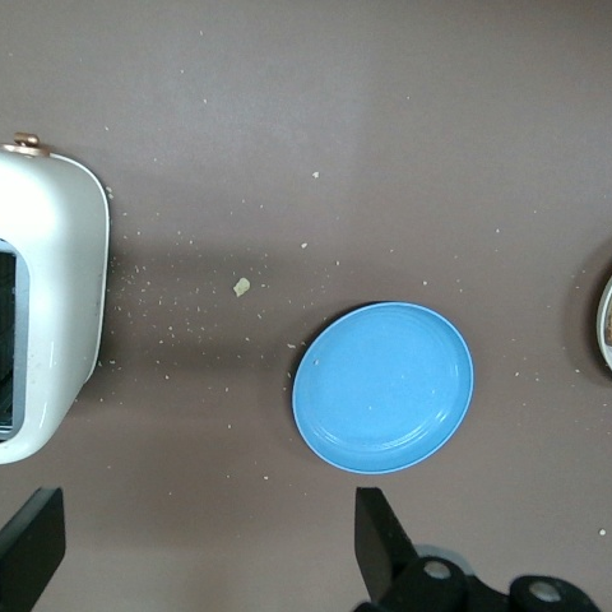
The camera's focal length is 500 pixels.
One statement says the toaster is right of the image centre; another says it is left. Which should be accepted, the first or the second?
the second
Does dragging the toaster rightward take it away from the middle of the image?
no
